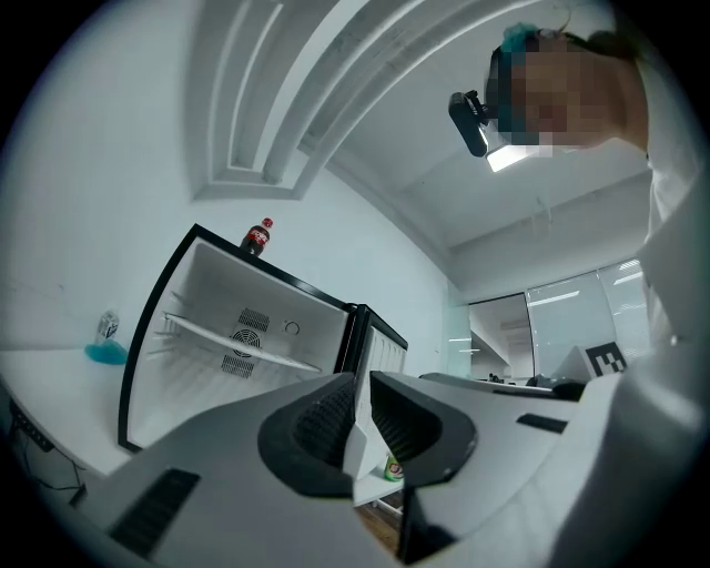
Of the point at 453,357 and the point at 292,263, which is a longer way from the camera? Answer in a sentence.
The point at 453,357 is farther.

I wonder if the point at 305,357 is further away from the camera than the point at 436,215.
No.

How far does the camera sit from the point at 221,253? Answer in a sentence.
It's about 26.7 cm away.

depth of the point at 483,307
Tell me briefly.
Roughly 249.3 cm.

I want to know how far the point at 204,281 is from the camera. Tell me briefly.
Around 35.4 cm.

Next, the distance between the point at 204,281 and the point at 483,307. Tell me briefly.
About 337.6 cm.

